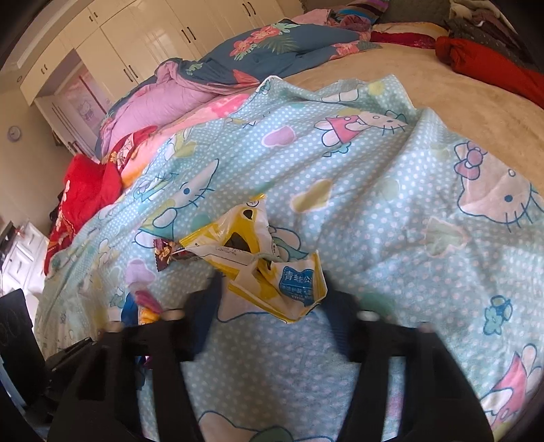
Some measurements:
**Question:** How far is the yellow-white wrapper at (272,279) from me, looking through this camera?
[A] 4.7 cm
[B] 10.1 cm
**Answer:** B

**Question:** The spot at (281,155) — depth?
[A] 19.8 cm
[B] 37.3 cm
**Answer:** A

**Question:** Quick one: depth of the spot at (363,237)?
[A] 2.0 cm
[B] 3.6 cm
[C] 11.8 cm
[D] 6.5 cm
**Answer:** C

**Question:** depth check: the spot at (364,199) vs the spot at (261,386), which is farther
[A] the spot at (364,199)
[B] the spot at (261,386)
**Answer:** A

